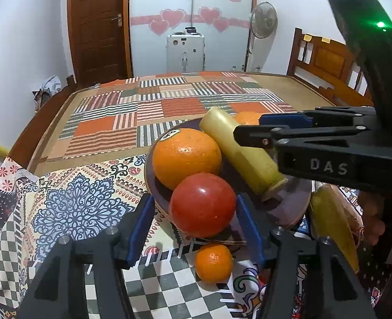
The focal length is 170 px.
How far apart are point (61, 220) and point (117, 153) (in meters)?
0.38

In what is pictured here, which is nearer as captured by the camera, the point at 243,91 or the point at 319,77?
the point at 243,91

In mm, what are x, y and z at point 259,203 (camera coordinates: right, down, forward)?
(64, 46, 166)

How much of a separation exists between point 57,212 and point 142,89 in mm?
884

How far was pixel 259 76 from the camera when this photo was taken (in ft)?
3.96

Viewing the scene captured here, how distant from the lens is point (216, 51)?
5.899 ft

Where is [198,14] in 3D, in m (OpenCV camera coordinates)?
(0.030, -1.622, 1.434)

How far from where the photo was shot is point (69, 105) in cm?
77.8

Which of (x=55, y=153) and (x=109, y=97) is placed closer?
(x=55, y=153)

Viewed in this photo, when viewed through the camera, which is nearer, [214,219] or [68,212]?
[214,219]

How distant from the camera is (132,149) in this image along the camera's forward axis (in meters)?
0.52

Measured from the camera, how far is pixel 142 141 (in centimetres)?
55.4

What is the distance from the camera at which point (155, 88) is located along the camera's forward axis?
902 millimetres

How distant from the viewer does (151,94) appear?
83.4 cm

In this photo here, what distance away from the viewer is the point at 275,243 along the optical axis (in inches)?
2.75

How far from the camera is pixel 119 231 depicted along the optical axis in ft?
0.25

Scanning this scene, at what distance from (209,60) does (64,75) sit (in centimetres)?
204.9

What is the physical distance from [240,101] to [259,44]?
139.4cm

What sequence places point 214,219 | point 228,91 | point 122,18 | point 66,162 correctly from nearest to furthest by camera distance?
point 214,219 < point 66,162 < point 228,91 < point 122,18

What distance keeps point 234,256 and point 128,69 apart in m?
2.04

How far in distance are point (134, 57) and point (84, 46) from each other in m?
0.99

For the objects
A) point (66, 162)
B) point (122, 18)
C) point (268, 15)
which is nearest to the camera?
point (66, 162)

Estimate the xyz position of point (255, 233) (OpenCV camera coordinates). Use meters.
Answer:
(0.029, 0.036, 0.077)
